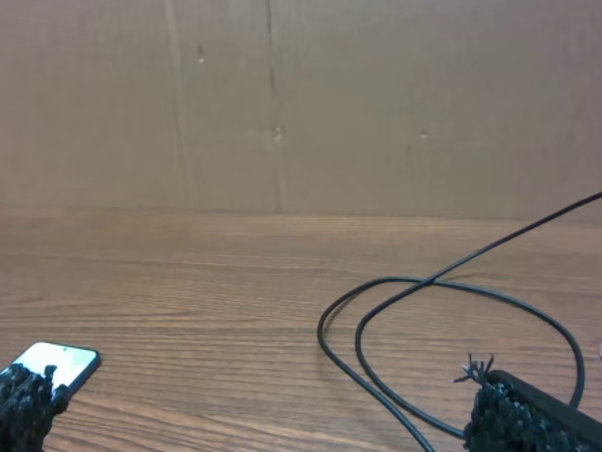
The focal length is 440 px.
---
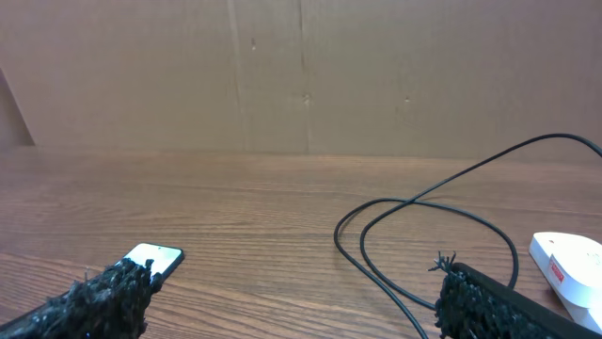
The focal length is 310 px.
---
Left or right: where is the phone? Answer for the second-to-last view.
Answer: Left.
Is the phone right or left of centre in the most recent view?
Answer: Left.
